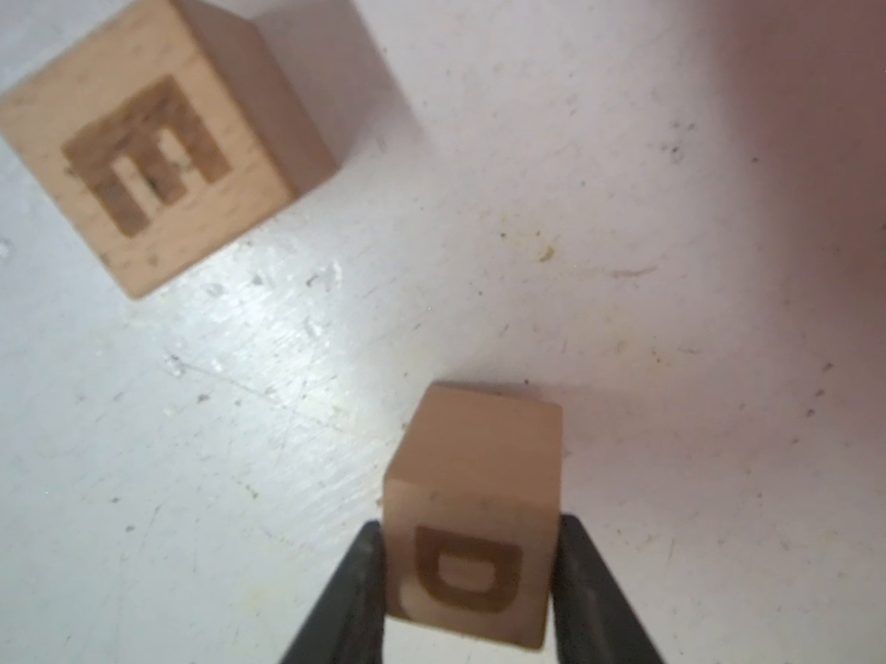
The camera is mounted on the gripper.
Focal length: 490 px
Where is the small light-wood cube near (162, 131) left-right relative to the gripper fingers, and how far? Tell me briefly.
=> Around 4.3 cm left.
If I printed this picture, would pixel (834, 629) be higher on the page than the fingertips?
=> No.
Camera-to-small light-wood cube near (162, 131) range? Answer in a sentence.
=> The camera is 6.7 cm from the small light-wood cube near (162, 131).
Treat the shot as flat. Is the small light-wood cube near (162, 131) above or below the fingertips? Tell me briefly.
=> The small light-wood cube near (162, 131) appears above the fingertips in the shot.
